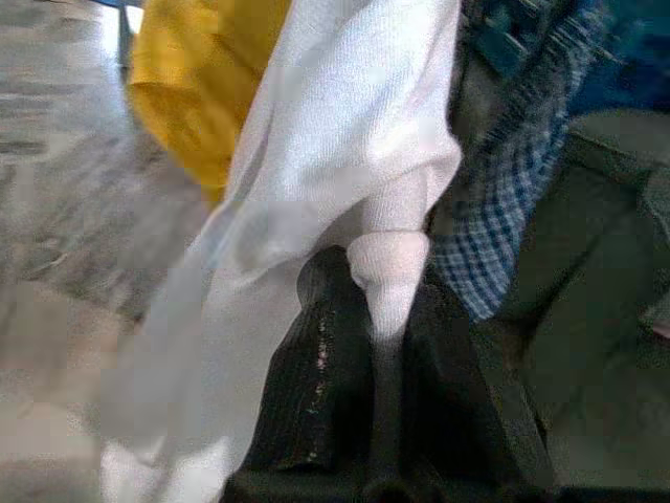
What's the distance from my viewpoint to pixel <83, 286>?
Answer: about 87.7 cm
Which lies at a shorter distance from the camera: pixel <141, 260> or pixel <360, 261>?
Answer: pixel <360, 261>
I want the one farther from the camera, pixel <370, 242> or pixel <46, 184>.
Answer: pixel <46, 184>
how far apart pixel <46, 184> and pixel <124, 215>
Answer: about 22.1 cm
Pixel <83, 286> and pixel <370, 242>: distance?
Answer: about 96.5 cm
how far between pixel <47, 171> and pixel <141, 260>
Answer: about 39.6 cm
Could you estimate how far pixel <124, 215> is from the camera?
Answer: about 100.7 cm
